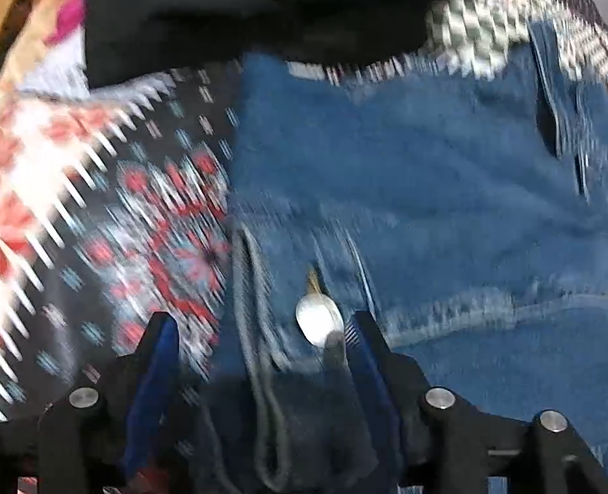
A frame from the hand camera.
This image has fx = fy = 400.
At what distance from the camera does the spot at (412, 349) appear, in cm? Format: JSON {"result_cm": 15.3}
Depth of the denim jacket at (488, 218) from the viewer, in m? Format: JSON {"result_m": 0.191}
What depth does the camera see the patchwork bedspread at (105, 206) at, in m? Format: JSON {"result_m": 0.154}
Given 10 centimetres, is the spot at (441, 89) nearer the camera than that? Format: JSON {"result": false}
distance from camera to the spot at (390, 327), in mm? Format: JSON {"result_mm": 156}
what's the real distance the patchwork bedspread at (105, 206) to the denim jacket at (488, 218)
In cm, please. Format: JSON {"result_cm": 18.4}
